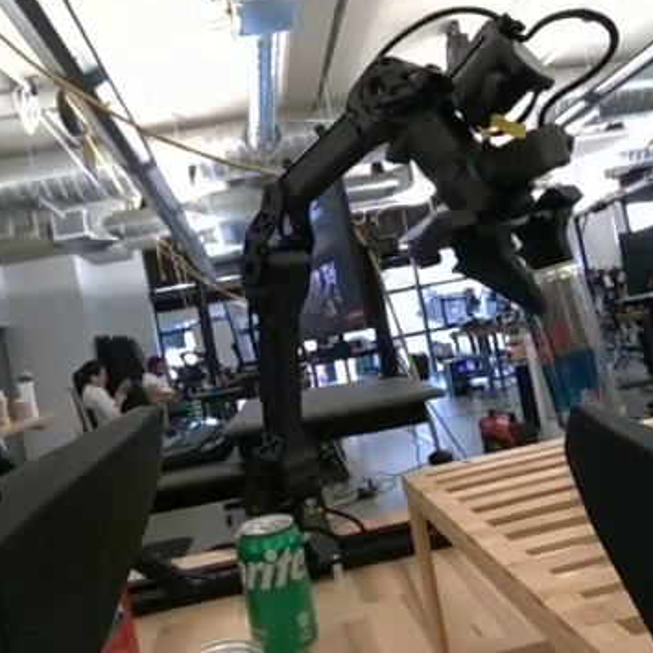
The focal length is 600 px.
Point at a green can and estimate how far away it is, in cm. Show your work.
Location: (272, 558)
Endpoints: (244, 590), (308, 579)
Size in the image = √((308 − 244)² + (590 − 579)²) = 65 px
True size ≈ 6.1 cm
Distance from the camera = focal length × true size / size in the image = 600 × 6.1 / 65 = 56.3 cm
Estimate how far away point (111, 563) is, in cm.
8.6
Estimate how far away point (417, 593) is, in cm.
65.5
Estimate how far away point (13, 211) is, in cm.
463.8
